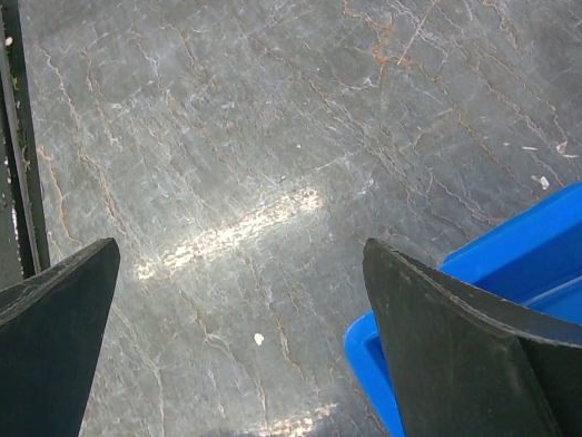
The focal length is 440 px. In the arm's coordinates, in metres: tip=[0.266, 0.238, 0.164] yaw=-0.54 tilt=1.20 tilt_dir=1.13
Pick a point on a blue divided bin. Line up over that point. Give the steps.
Blue divided bin: at (540, 260)
Spot straight below the gripper: (300, 293)
Error right in the image ≈ 0.120 m
Error up in the image ≈ 0.004 m
Image right, in the arm's axes = (cos(yaw), sin(yaw)) = (cos(-0.54), sin(-0.54)) = (0.858, -0.514)
Image up, in the arm's axes = (-sin(yaw), cos(yaw)) = (0.514, 0.858)
Move = error right · image right + error up · image up = 0.120 · (0.858, -0.514) + 0.004 · (0.514, 0.858) = (0.105, -0.058) m
Target = tip + move = (0.266, 0.238) + (0.105, -0.058) = (0.371, 0.180) m
Distance to move = √(0.105² + (-0.058)²) = 0.120 m
Lined up before the move (within 0.02 m)? 0.120 ≥ 0.02, so no
